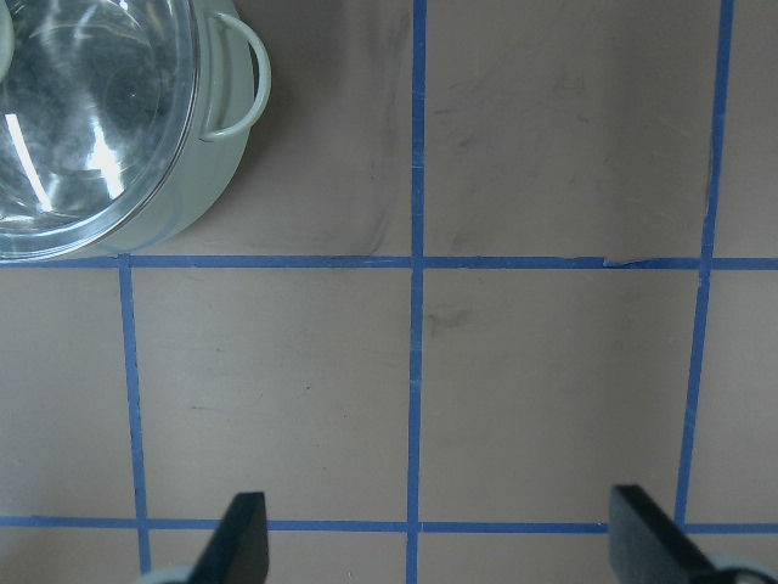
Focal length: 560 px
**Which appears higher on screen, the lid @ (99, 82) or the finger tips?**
The lid @ (99, 82) is higher in the picture.

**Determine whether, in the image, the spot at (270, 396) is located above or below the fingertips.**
In the image, the spot at (270, 396) is above the fingertips.

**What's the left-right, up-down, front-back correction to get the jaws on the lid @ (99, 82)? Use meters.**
0.212 metres left, 0.180 metres up and 0.240 metres forward in the hand's frame.

